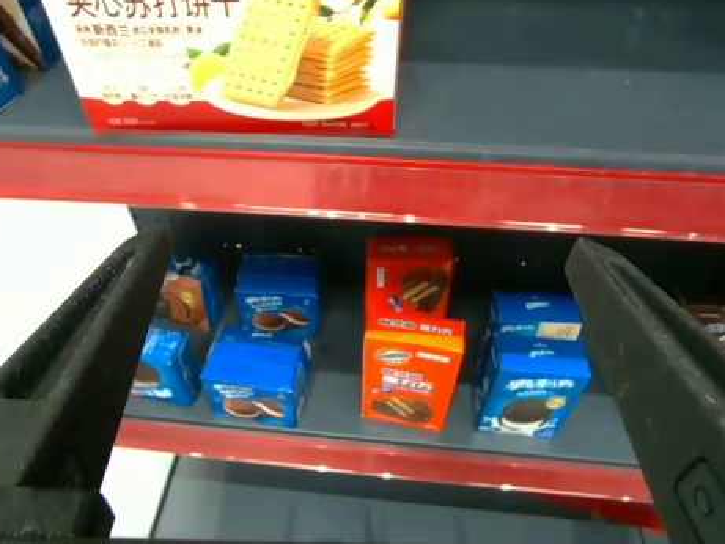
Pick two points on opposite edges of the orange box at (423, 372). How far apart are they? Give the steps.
Real size ≈ 11.3 cm
Endpoints: (364, 366), (456, 376)
Size in the image = √((456 − 364)² + (376 − 366)²) = 93 px
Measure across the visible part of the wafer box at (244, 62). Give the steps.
Real size ≈ 20.2 cm
Endpoints: (68, 62), (397, 62)
Size in the image = 397 − 68 = 329 px
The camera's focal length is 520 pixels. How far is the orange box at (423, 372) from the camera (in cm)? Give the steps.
Distance = focal length × real size / size in the image = 520 × 11.3 / 93 = 63.2 cm
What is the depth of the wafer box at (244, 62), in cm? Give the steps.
Distance = focal length × real size / size in the image = 520 × 20.2 / 329 = 31.9 cm
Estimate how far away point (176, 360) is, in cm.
65.0
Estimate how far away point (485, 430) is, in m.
0.681
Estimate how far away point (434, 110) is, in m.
0.359
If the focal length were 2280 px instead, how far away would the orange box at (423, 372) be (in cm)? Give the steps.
Distance = focal length × real size / size in the image = 2280 × 11.3 / 93 = 277.0 cm
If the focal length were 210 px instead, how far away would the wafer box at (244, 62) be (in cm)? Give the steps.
Distance = focal length × real size / size in the image = 210 × 20.2 / 329 = 12.9 cm
